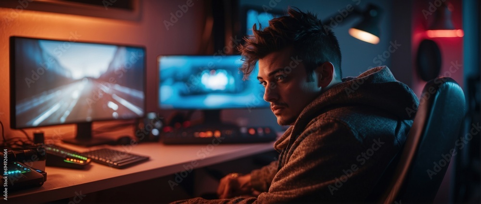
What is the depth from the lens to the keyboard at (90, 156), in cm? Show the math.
Opposite edges: (45, 150), (148, 160)
True size across the view ~ 39.1 cm
Size in the image = sqrt((148 - 45)**2 + (160 - 150)**2) = 103 px
Focal length ~ 330 px
Distance = focal length * true size / size in the image = 330 * 39.1 / 103 = 125.3 cm
